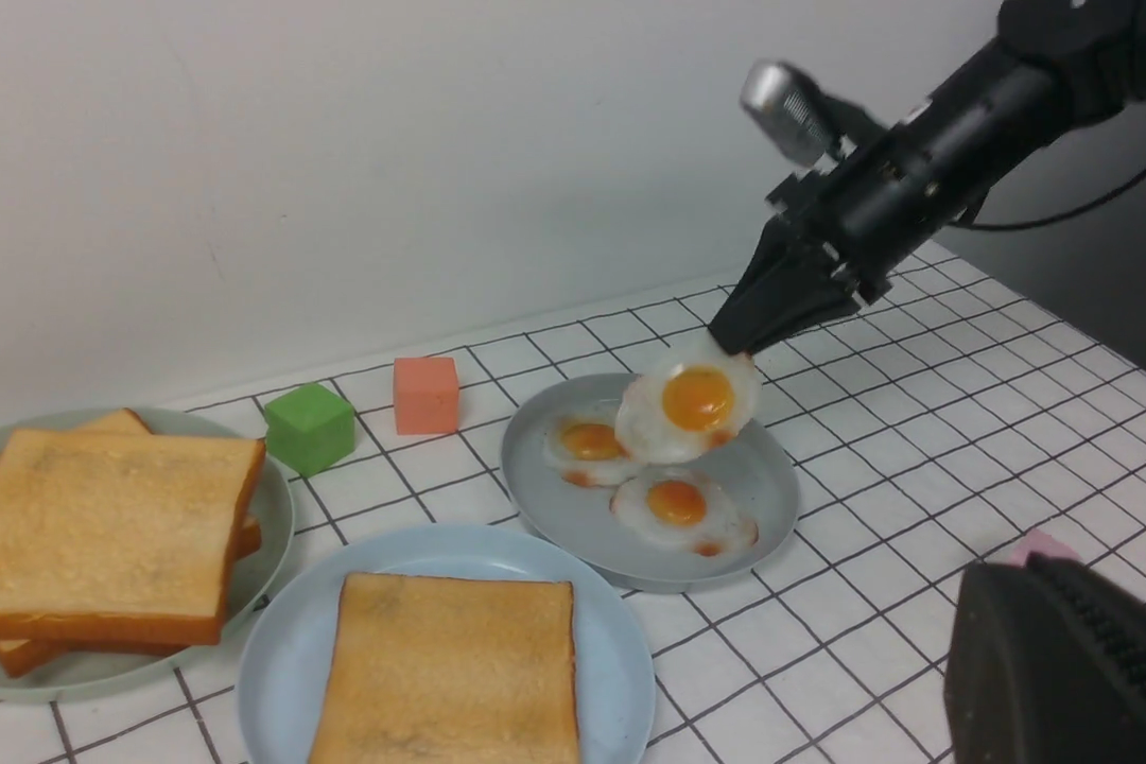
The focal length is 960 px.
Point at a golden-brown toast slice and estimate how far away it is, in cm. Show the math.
Location: (448, 693)
Edge pixels: (331, 668), (574, 668)
Size in pixels = 574 - 331 = 243 px
Actual size ≈ 11.1 cm
Depth = focal length · actual size / size in pixels = 960 · 11.1 / 243 = 43.9 cm
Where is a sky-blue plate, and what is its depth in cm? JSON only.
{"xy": [429, 550], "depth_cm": 52.3}
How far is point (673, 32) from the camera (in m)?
0.66
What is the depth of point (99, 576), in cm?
41.4
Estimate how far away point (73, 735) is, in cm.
40.7
